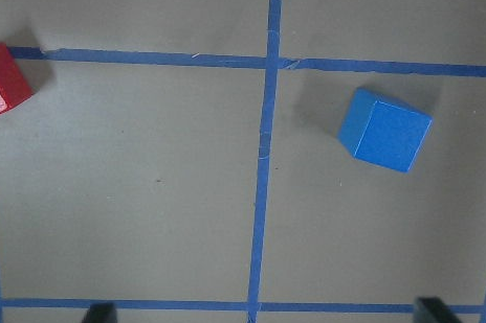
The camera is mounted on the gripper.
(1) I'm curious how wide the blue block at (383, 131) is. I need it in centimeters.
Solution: About 6.6 centimeters
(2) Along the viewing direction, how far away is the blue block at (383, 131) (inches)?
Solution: About 14.7 inches
